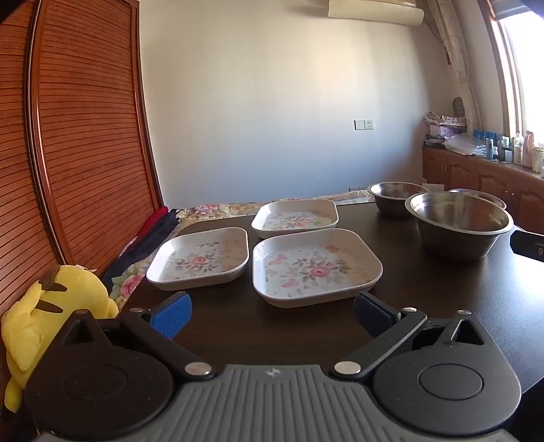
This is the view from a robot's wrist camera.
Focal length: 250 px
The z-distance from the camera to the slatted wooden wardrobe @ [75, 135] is 62.0 centimetres.
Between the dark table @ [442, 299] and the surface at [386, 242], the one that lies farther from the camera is the surface at [386, 242].
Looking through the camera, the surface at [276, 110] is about 189.9 centimetres away.
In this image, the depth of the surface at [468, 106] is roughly 138.7 centimetres.
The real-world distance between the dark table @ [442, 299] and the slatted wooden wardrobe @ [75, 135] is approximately 104.2 centimetres.
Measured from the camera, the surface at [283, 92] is 183.9 centimetres away.
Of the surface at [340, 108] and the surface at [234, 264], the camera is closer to the surface at [234, 264].
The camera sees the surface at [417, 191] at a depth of 44.1 centimetres.
